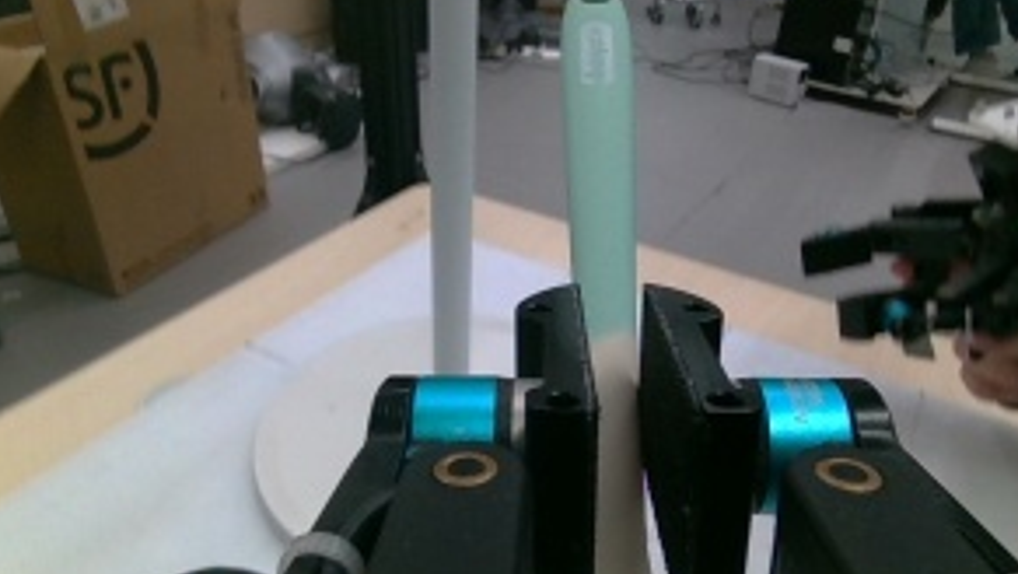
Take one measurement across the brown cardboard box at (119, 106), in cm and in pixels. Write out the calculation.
Real size ≈ 62.4 cm
Opposite edges: (0, 193), (235, 22)
Size in the image = √((235 - 0)² + (193 - 22)²) = 291 px
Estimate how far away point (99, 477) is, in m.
0.387
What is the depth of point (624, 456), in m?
0.106
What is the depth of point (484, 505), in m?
0.065
